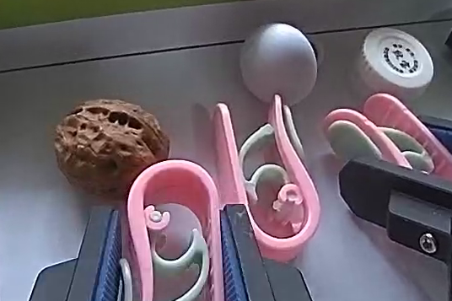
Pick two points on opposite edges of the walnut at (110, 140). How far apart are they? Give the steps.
Physical size ≈ 2.7 cm
Edge pixels: (69, 182), (143, 109)
Size in pixels = √((143 - 69)² + (182 - 109)²) = 104 px
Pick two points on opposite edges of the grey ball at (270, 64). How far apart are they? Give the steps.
Physical size ≈ 2.4 cm
Edge pixels: (239, 64), (317, 64)
Size in pixels = 317 - 239 = 78 px
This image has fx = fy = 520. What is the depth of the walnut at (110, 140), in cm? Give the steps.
Distance = focal length × physical size / size in pixels = 520 × 2.7 / 104 = 13.5 cm
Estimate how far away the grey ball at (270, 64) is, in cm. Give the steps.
Distance = focal length × physical size / size in pixels = 520 × 2.4 / 78 = 16.0 cm
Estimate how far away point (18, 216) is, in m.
0.135
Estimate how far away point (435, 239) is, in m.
0.105
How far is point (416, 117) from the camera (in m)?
0.144
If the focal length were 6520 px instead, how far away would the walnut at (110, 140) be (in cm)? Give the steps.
Distance = focal length × physical size / size in pixels = 6520 × 2.7 / 104 = 169.3 cm
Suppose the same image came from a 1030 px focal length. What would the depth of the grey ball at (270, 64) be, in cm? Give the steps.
Distance = focal length × physical size / size in pixels = 1030 × 2.4 / 78 = 31.7 cm
